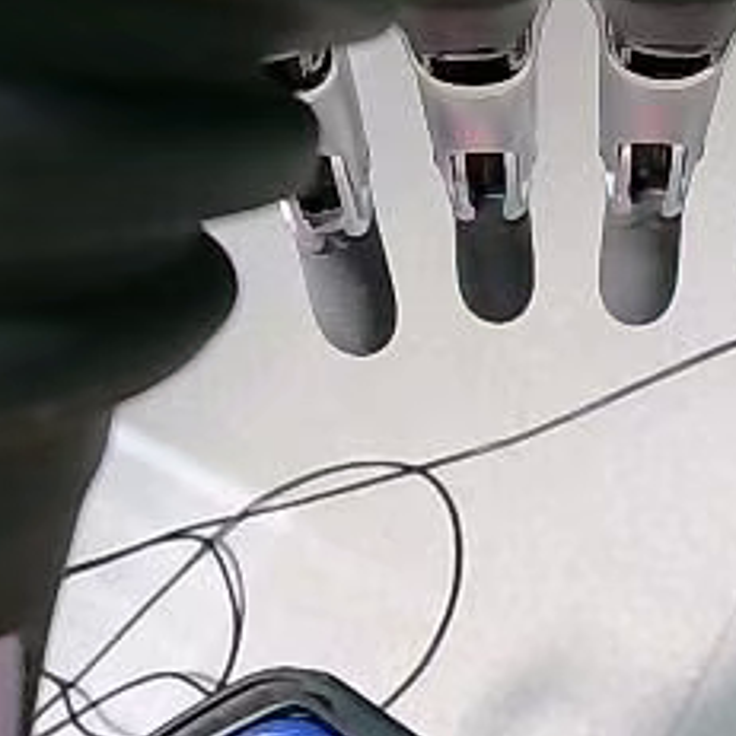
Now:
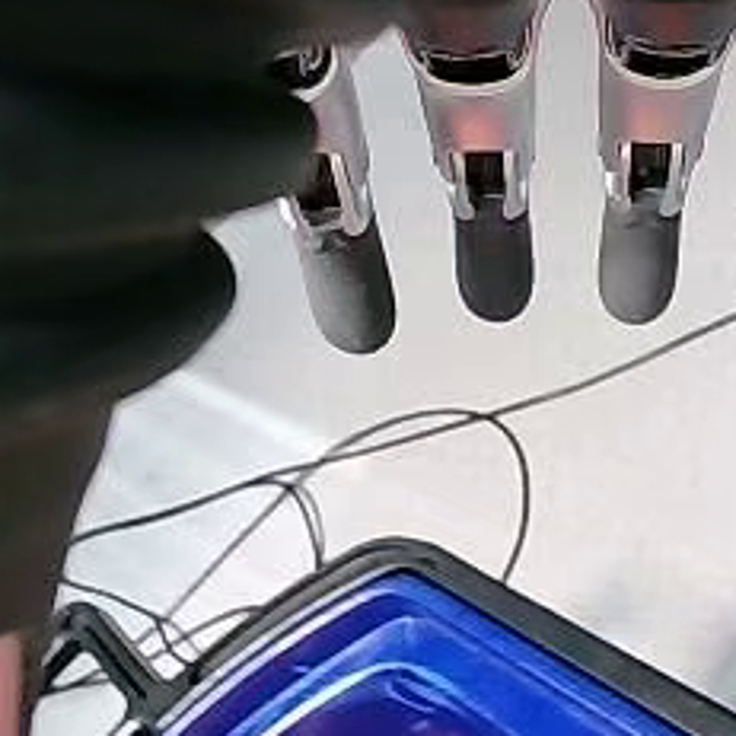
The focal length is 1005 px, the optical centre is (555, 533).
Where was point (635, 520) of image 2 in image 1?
[571, 584]
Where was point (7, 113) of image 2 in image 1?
on the gripper
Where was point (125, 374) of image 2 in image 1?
on the gripper
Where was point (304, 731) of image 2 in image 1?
out of view
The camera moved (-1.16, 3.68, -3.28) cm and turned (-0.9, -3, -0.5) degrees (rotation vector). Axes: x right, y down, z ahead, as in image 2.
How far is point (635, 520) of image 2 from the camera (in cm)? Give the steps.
In image 1: (571, 584)
Lens distortion: small
Without the rotation = (571, 584) rotated by (0.9, 3, 0.5) degrees = (623, 569)
Shift in y = 569 − 520 = 49 px
Pixels from centre = 569 − 533 = 36 px
Depth = (focal length × move down − pixels from centre × move ahead) / shift = (1005 × 3.68 − 36 × (-3.28)) / 49 = (3698.4 − (-118.08)) / 49 = 3816.48 / 49 = 77.9 cm
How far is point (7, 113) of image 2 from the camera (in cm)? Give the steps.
In image 1: it moves with the camera, so can't triangulate
Depth by eye ≈ 4.8 cm
